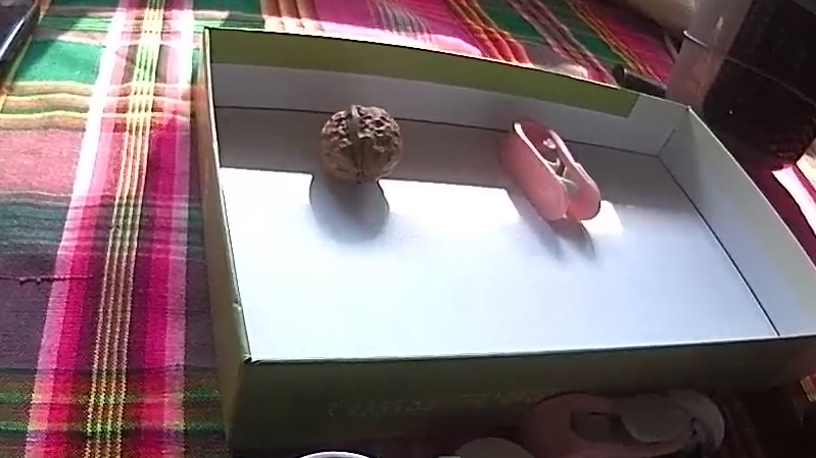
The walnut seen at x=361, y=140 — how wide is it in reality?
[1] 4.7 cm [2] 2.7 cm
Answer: 2
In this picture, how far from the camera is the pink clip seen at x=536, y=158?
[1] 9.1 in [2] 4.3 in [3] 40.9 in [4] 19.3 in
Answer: 1
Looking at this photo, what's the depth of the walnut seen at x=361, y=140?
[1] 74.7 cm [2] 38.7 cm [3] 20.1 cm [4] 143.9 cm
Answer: 3
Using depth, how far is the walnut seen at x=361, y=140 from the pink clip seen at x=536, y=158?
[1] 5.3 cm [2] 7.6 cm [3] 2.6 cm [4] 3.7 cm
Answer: 2
